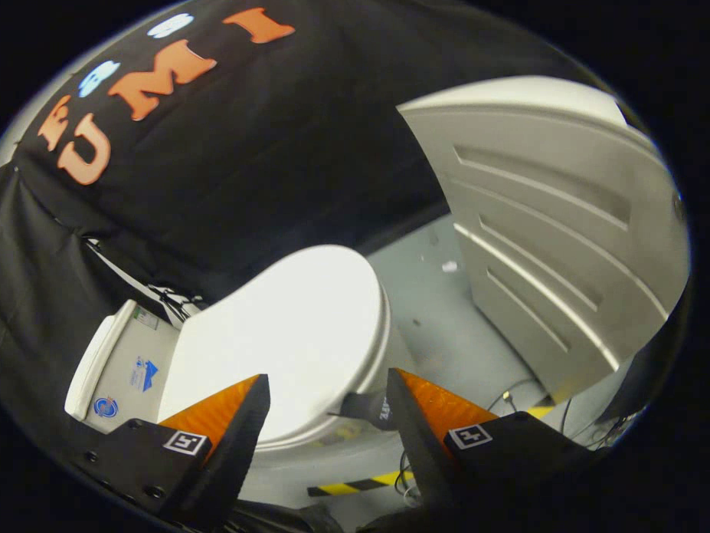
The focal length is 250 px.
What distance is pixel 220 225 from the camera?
3.321 ft

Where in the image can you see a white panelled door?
[549, 231]

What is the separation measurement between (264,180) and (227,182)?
0.170m

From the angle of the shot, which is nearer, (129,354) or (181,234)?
(129,354)

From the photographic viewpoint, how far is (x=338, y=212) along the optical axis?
112.2cm

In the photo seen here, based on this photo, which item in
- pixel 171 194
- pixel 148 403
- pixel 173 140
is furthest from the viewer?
pixel 171 194

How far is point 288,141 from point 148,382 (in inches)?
41.94

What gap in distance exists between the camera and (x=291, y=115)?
80.3cm

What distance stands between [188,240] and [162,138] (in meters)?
0.604

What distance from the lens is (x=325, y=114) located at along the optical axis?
83.1cm

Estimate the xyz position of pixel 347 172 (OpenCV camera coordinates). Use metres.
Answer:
(-0.024, -0.469, 1.011)

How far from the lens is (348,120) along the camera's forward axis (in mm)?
864

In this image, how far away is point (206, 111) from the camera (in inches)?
26.48

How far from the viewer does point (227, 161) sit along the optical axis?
33.53 inches

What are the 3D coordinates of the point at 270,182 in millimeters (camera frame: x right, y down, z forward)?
(-353, -418, 965)

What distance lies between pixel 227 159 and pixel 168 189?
326 mm

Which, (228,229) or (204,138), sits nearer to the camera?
(204,138)

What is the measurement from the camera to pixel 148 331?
0.442 m
